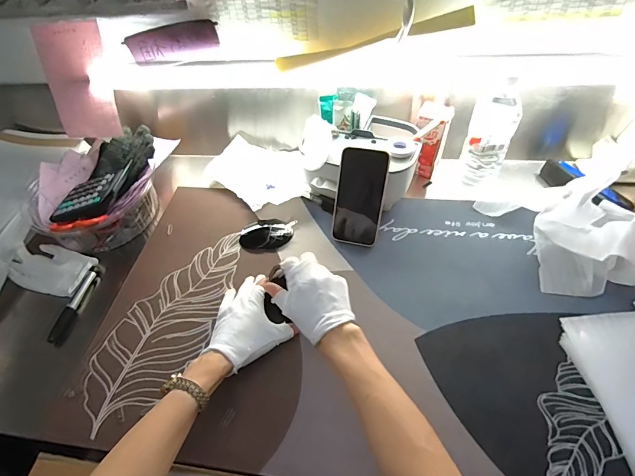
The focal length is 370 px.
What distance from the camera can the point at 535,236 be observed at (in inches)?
24.65

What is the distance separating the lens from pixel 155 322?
56.1cm

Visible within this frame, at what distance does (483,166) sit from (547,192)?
0.412 ft

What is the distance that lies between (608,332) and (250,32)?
70.7 cm

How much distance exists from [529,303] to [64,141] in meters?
0.979

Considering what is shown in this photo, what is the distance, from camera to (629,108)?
68.5cm

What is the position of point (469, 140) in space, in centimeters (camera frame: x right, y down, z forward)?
(25.5, -16.5, 65.1)

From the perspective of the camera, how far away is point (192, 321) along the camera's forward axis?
0.561 meters

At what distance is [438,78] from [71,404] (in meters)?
0.814

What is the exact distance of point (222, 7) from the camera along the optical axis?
620mm

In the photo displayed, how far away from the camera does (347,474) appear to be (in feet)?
1.457

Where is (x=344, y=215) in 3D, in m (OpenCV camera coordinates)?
(0.051, -0.045, 0.747)

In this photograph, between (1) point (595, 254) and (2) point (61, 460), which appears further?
(1) point (595, 254)

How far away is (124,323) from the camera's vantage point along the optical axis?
557 mm

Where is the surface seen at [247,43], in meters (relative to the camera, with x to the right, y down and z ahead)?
(-0.127, -0.344, 0.656)

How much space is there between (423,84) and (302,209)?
0.343 m

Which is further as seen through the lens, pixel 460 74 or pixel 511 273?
pixel 460 74

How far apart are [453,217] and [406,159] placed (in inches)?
5.57

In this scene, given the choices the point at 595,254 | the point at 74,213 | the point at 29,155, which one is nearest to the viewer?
the point at 595,254

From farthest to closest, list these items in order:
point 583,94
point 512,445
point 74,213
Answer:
point 583,94 > point 74,213 > point 512,445

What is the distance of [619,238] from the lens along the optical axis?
22.38 inches

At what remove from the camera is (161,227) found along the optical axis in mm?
684

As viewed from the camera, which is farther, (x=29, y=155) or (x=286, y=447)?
(x=29, y=155)
